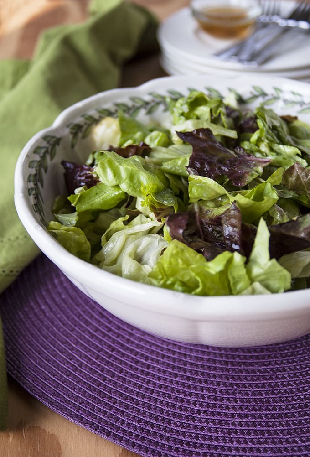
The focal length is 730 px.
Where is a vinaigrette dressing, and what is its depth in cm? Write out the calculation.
Location: (225, 21)
Edge pixels: (196, 18), (252, 25)
Size in pixels = √((252 − 196)² + (25 − 18)²) = 56 px
Actual size ≈ 6.5 cm
Distance from the camera = focal length × actual size ÷ size in pixels = 730 × 6.5 ÷ 56 = 84.7 cm
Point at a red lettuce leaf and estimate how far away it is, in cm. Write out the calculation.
Location: (220, 158)
Edge pixels: (177, 133), (258, 174)
Size in pixels = √((258 − 177)² + (174 − 133)²) = 91 px
Actual size ≈ 6.4 cm
Distance from the camera = focal length × actual size ÷ size in pixels = 730 × 6.4 ÷ 91 = 51.3 cm
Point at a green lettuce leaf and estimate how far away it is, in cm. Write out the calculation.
Location: (266, 264)
Edge pixels: (260, 220), (276, 292)
Size in pixels = √((276 − 260)² + (292 − 220)²) = 74 px
Actual size ≈ 4.4 cm
Distance from the camera = focal length × actual size ÷ size in pixels = 730 × 4.4 ÷ 74 = 43.4 cm
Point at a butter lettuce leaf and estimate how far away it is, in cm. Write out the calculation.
Location: (131, 247)
Edge pixels: (103, 269), (162, 222)
Size in pixels = √((162 − 103)² + (269 − 222)²) = 75 px
Actual size ≈ 5.1 cm
Distance from the camera = focal length × actual size ÷ size in pixels = 730 × 5.1 ÷ 75 = 49.6 cm
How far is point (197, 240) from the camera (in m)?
0.470
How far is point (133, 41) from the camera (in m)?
0.839
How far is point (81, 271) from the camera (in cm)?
44.5
